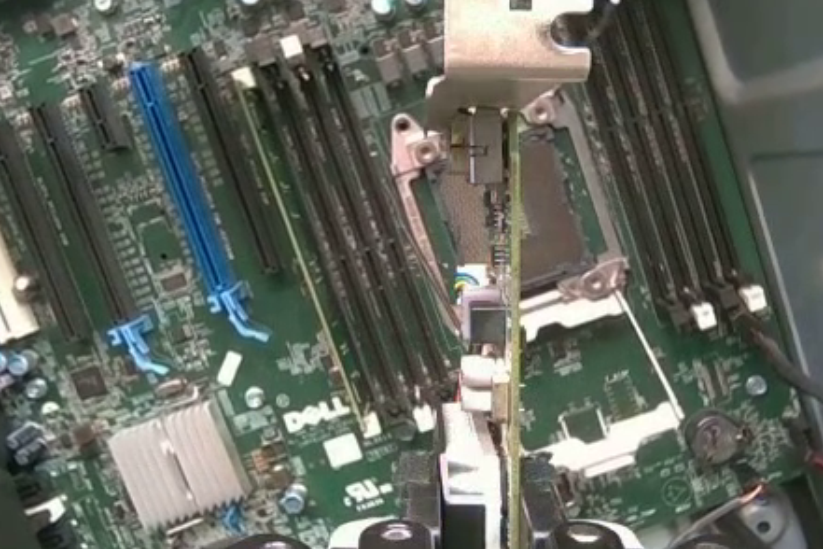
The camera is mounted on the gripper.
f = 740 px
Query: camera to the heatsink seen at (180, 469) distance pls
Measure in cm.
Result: approx. 29.0 cm
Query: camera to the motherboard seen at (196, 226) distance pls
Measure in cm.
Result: approx. 28.2 cm
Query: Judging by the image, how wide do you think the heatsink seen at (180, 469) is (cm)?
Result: approx. 4.6 cm
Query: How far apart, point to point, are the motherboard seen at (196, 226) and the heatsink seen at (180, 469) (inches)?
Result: approx. 3.8 in
